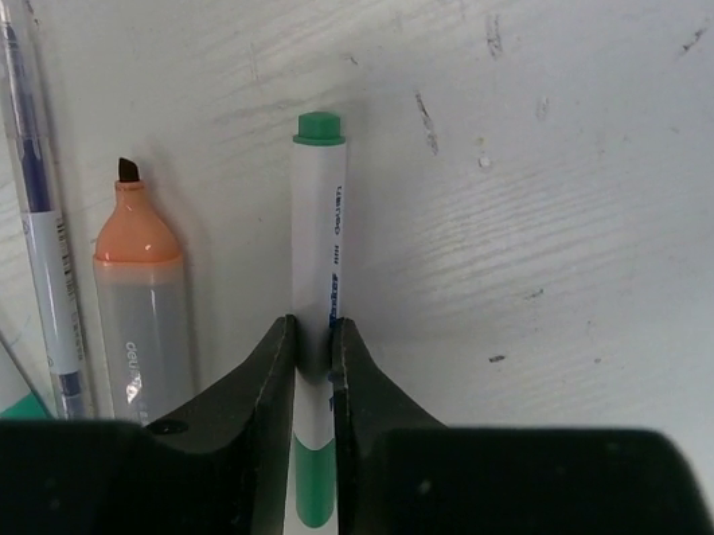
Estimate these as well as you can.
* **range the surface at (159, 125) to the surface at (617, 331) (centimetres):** 14
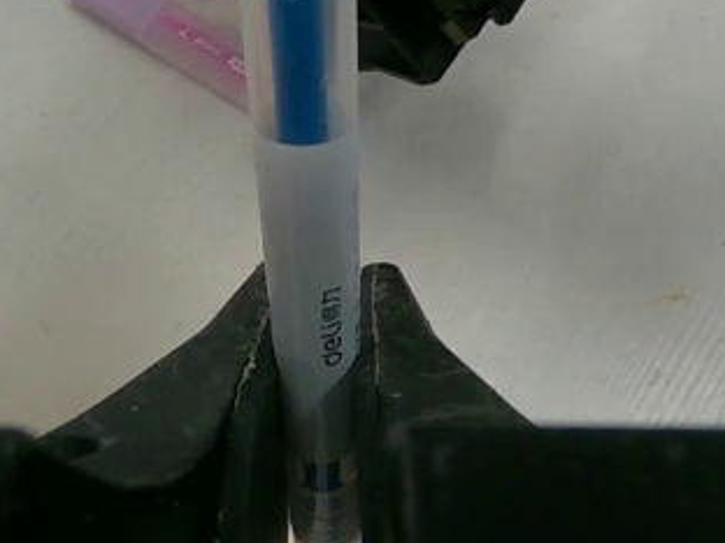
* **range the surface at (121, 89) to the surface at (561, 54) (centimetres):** 20
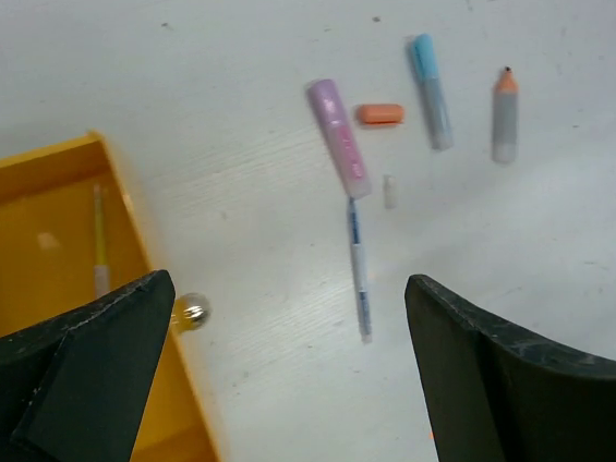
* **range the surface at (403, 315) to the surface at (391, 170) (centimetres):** 15
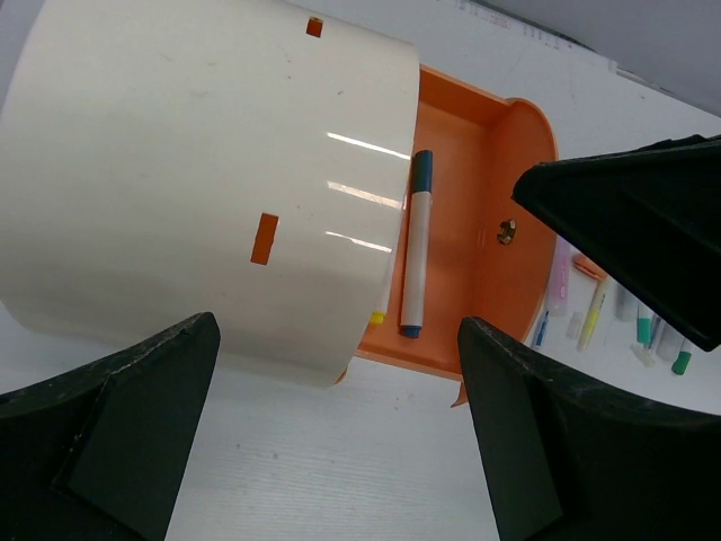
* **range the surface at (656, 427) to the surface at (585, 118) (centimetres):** 66
